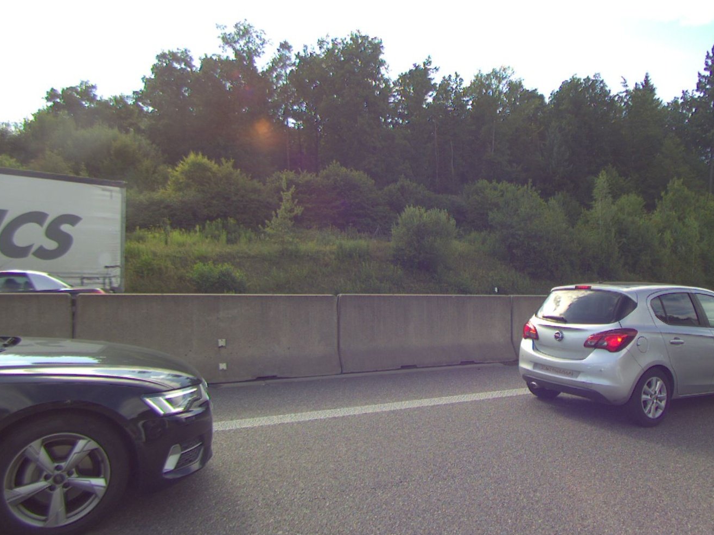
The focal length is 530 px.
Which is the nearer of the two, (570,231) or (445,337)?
(445,337)

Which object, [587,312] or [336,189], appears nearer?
[587,312]

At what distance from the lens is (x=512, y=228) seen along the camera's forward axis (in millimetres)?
39206

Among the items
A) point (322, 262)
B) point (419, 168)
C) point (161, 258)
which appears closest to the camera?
point (161, 258)

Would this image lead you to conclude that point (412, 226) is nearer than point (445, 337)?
No

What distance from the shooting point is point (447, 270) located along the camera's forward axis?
34991 millimetres

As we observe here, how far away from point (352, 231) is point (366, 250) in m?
5.76

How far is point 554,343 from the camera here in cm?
584

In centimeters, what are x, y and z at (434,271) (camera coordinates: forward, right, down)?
(3445, 507, 25)

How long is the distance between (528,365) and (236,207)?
113ft

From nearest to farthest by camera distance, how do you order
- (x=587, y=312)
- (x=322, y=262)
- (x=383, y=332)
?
1. (x=587, y=312)
2. (x=383, y=332)
3. (x=322, y=262)

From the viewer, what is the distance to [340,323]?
27.6ft

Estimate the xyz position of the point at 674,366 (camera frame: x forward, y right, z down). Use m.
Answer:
(5.50, 3.45, 1.03)

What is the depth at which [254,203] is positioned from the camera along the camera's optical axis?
128ft

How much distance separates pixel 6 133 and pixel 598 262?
51753 millimetres

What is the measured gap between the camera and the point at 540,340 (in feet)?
19.7

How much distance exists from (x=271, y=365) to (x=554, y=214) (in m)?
37.0

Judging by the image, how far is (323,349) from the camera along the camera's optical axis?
27.0 feet

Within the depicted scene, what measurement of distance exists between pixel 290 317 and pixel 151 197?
10.8 metres

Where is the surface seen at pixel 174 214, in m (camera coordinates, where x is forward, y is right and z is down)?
(17.44, -5.67, -1.58)

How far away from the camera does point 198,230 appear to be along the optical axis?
34848 millimetres

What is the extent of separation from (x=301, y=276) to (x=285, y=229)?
8614 millimetres

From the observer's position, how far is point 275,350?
7.98 metres
